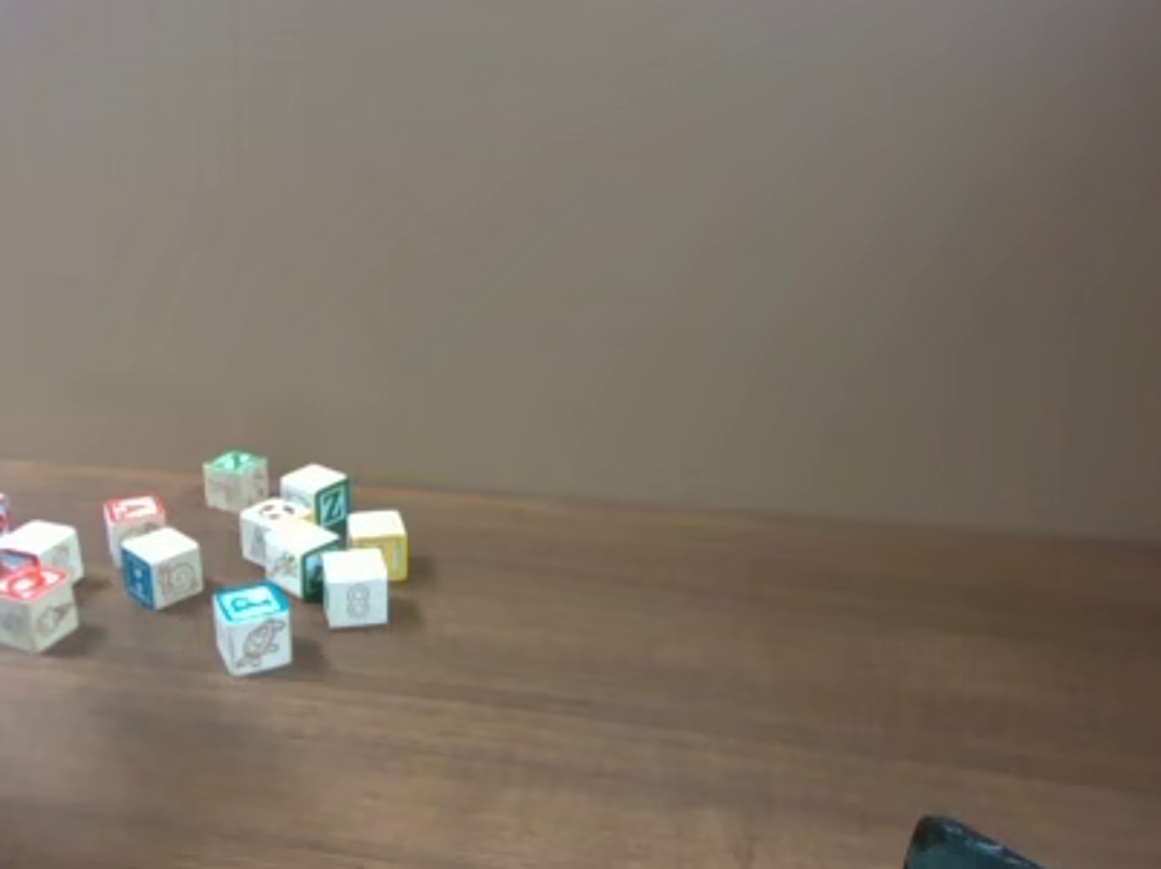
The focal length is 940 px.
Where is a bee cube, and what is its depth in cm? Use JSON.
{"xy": [350, 567], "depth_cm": 47.0}
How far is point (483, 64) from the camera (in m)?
0.53
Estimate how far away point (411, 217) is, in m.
0.57
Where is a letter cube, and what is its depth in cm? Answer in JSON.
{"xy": [163, 578], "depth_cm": 48.2}
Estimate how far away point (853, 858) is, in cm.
34.4
